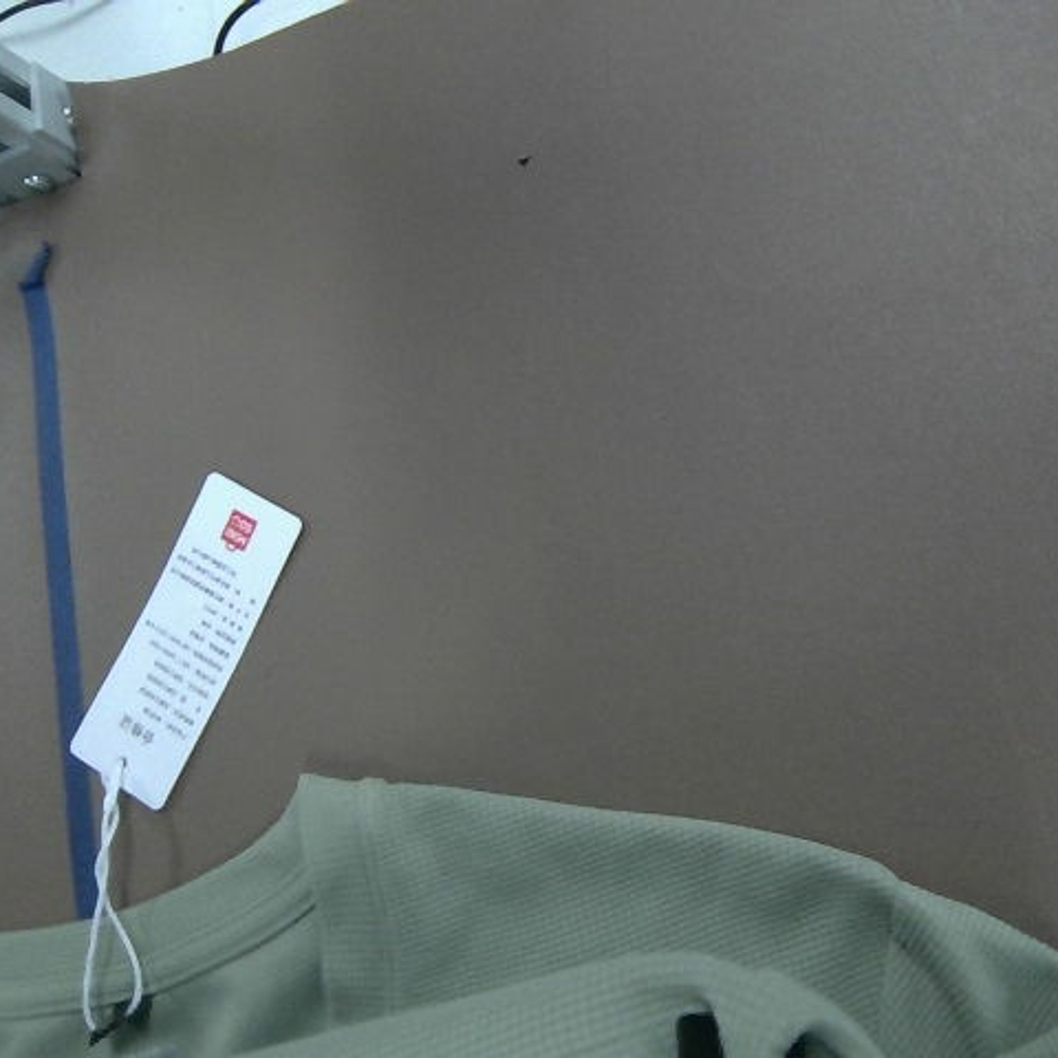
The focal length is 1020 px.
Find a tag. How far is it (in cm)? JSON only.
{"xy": [150, 710], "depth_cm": 32.2}
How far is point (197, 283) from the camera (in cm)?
34.2
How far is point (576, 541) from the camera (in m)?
0.292
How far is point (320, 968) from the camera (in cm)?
29.2
